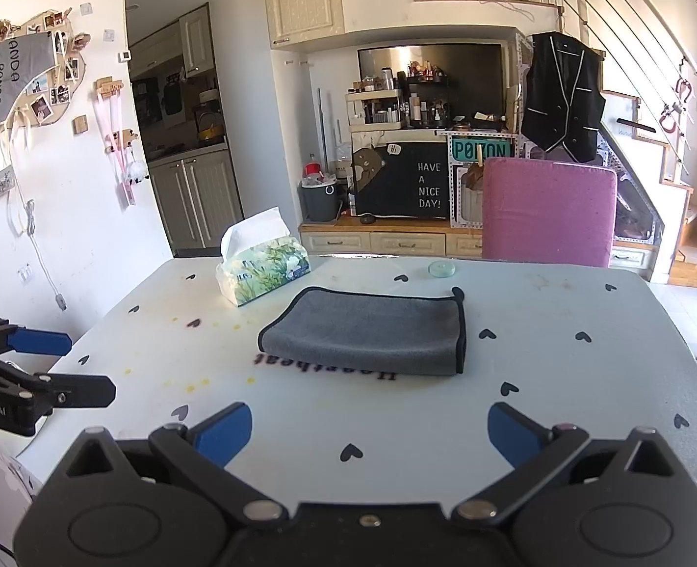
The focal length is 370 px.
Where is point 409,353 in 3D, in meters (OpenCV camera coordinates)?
(0.080, 0.091, 0.467)

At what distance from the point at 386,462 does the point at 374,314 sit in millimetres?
273

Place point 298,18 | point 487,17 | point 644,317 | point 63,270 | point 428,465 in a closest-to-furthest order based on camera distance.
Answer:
point 428,465 < point 644,317 < point 63,270 < point 487,17 < point 298,18

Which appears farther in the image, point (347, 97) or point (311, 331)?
point (347, 97)

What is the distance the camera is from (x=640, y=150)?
1.50 meters

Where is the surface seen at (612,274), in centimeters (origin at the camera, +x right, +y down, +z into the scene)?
(55.2, -3.2, 62.3)

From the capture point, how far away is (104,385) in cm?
17.0

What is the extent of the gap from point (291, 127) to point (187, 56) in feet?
3.28

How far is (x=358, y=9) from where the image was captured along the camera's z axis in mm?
1617

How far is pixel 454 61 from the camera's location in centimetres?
200.2

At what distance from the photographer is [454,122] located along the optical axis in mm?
2120

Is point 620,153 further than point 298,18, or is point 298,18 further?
point 298,18

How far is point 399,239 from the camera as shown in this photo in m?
2.30

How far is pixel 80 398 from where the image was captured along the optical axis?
15.5 cm

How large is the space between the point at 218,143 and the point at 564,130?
2.22 meters

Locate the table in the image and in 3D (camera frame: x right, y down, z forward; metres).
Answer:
(585,391), at (0.308, 0.136, 0.386)

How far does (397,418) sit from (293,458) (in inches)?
5.18

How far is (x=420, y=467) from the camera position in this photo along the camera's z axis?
1.129ft
